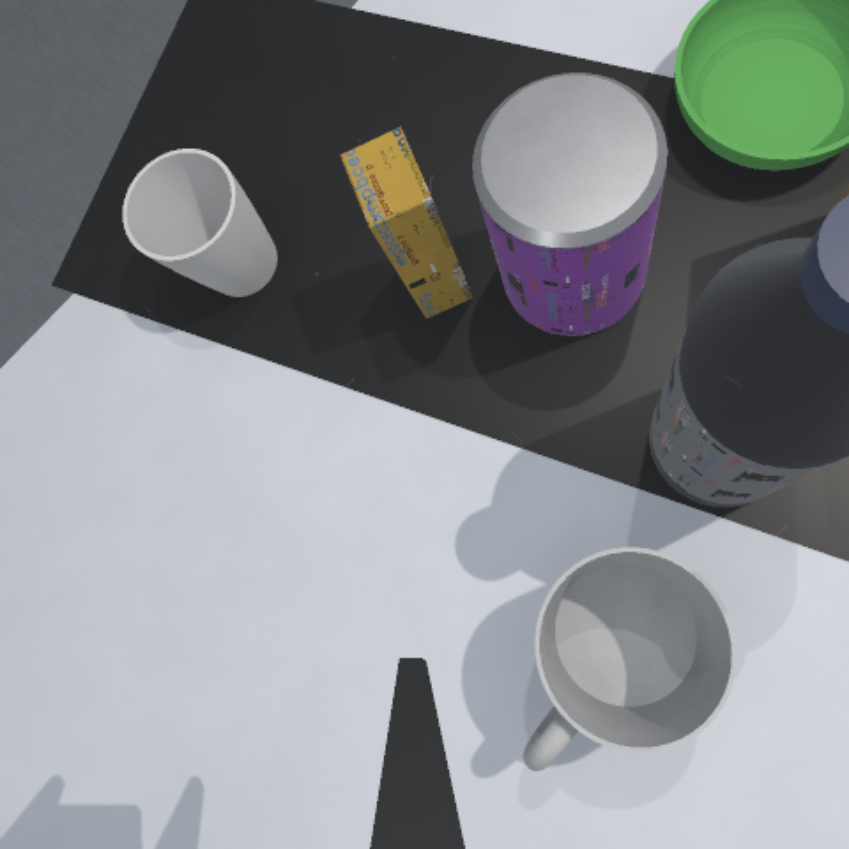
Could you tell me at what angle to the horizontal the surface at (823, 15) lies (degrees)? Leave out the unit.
61

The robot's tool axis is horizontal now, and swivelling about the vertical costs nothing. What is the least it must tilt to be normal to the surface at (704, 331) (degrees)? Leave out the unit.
26

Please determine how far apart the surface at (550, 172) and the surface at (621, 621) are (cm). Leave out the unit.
20.1

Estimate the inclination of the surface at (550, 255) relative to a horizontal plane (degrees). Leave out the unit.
89

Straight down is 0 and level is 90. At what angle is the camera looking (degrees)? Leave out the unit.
17

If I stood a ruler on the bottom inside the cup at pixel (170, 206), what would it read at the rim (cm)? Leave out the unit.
6.5

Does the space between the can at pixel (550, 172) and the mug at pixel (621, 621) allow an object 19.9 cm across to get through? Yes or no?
No

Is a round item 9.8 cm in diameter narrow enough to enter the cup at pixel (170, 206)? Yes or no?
No

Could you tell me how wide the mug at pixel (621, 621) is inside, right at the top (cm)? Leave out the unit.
6.9

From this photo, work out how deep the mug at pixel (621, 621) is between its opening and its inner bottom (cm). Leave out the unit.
7.1

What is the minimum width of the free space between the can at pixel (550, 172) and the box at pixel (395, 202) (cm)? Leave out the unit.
1.7

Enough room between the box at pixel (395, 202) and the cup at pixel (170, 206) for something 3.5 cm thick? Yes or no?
Yes

